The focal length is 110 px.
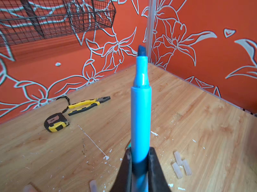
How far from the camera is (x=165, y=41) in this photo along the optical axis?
68.6 centimetres

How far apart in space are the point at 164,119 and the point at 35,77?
55.4 cm

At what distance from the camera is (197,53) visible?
22.11 inches

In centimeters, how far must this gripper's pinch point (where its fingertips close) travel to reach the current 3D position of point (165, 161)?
29.4

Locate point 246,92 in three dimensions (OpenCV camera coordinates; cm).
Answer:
(57.1, -1.5, 47.0)

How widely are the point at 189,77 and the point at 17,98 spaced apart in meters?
0.865

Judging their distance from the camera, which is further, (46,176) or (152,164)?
(46,176)

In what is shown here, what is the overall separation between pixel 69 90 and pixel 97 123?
27.5cm

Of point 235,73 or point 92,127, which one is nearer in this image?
point 92,127

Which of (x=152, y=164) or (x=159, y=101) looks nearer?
(x=152, y=164)

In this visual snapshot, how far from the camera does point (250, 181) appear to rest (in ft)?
0.912

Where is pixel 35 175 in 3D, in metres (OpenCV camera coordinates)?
(-0.255, 0.205, 0.331)

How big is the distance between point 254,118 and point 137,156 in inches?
24.62

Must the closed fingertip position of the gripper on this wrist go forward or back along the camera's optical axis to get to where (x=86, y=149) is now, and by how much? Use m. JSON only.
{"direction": "forward", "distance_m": 0.276}

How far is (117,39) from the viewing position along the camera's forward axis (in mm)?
619

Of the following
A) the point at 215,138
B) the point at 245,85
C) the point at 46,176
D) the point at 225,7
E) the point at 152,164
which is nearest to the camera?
the point at 152,164

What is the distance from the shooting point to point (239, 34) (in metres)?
0.404

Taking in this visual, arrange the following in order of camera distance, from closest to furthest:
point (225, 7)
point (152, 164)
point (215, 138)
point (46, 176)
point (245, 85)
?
1. point (152, 164)
2. point (46, 176)
3. point (215, 138)
4. point (225, 7)
5. point (245, 85)

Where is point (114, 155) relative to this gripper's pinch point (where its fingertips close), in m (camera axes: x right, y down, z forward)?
(-0.049, 0.127, 0.258)

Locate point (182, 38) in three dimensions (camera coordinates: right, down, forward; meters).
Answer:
(0.315, -0.313, 0.590)

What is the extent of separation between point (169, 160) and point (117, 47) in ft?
1.951

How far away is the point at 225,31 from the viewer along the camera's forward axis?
0.435m

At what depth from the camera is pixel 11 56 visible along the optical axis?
405 mm

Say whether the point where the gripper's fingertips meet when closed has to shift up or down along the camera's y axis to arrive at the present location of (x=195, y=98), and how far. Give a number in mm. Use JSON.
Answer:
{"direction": "up", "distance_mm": 37}

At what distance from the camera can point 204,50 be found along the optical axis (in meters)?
0.530

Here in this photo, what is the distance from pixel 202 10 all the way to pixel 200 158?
0.592 m

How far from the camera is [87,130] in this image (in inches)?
16.51
